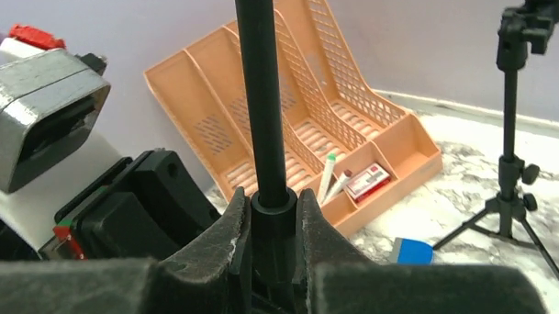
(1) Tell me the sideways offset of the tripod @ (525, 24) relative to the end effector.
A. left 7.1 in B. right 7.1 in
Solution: B. right 7.1 in
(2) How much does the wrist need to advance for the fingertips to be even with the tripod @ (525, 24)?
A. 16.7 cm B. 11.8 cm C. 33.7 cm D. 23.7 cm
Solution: A. 16.7 cm
